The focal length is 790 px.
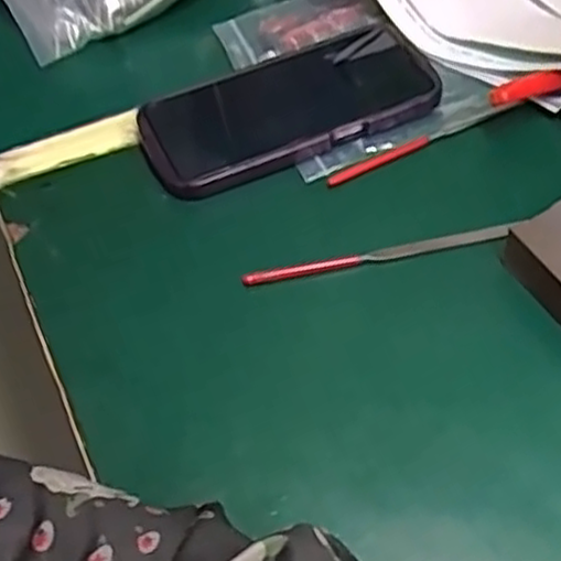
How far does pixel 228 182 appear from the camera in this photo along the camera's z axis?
1.441 feet

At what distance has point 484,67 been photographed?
48.5 cm

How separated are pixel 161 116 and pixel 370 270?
160mm

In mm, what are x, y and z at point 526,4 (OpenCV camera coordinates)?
(162, -180, 521)

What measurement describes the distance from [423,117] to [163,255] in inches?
6.81

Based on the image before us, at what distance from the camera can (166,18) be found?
1.867 feet

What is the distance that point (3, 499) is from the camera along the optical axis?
0.237 m

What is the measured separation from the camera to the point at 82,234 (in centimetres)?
43.1

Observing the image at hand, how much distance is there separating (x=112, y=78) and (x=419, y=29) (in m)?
0.209

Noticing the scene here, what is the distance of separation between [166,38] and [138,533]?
0.416 meters

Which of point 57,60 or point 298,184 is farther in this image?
point 57,60

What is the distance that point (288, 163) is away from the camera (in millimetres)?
446

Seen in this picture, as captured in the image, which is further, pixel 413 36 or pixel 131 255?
pixel 413 36

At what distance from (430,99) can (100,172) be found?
7.63 inches

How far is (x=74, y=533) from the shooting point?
0.757 ft

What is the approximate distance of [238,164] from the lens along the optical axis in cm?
44.1

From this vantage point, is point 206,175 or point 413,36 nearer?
point 206,175

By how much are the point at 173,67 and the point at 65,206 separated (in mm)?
172

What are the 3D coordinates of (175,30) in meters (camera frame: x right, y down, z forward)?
(-0.072, -0.174, 0.573)

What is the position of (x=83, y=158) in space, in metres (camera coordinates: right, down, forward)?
(-0.112, -0.070, 0.470)

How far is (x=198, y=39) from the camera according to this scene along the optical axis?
0.580m
